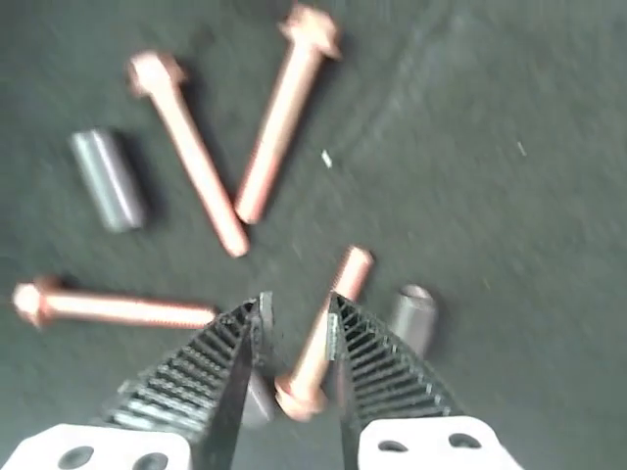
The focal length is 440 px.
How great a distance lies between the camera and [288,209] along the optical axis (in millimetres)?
154

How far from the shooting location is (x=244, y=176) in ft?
0.49

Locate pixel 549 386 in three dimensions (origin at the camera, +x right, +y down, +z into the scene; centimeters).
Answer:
(9.7, 6.3, 17.7)

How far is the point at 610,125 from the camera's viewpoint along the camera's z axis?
0.14 meters

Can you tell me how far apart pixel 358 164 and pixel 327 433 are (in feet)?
0.38

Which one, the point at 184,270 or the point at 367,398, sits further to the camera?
the point at 184,270

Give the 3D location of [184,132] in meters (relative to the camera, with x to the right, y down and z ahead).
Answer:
(-0.038, -0.030, 0.142)

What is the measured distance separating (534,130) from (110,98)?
13.5cm

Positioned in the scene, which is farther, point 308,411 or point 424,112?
point 308,411

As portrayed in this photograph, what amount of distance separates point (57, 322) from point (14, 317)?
0.058 feet

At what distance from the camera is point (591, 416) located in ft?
0.60

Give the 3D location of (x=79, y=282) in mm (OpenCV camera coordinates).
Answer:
(-84, 20, 167)

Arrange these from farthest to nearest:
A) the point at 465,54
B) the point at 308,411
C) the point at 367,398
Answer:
1. the point at 308,411
2. the point at 465,54
3. the point at 367,398

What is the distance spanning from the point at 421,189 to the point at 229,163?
65 millimetres

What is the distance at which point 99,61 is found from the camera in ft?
0.45

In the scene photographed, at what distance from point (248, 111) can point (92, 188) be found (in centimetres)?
5.6

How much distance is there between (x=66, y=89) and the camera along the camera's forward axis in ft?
0.46

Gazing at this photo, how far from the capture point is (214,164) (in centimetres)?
14.9

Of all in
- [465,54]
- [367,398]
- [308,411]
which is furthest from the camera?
[308,411]

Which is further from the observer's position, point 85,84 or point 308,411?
point 308,411

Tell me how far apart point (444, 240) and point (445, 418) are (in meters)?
0.09

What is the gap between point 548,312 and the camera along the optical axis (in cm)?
16.6

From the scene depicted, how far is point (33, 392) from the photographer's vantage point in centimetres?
18.8
